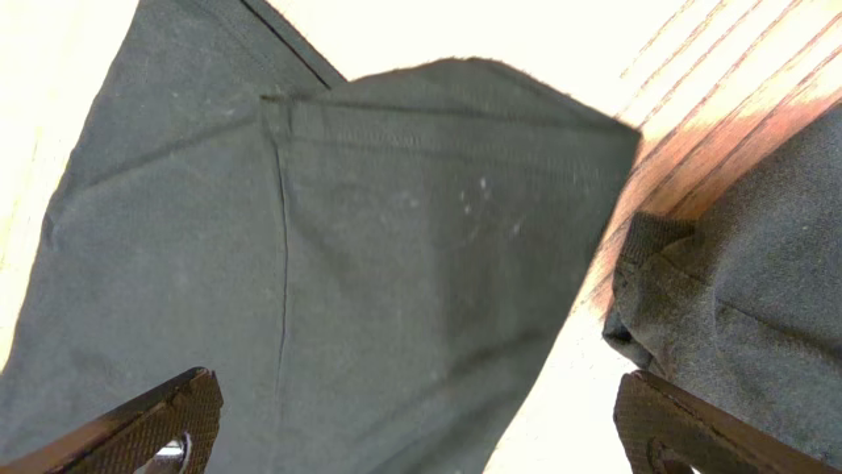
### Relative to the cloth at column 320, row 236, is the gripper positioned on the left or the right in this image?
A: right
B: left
A: right

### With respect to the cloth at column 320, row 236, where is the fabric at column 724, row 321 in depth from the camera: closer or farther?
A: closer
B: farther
A: closer

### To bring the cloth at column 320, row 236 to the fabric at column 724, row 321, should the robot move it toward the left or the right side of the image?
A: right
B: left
A: right

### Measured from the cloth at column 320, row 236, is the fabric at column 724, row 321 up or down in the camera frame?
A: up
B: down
B: down

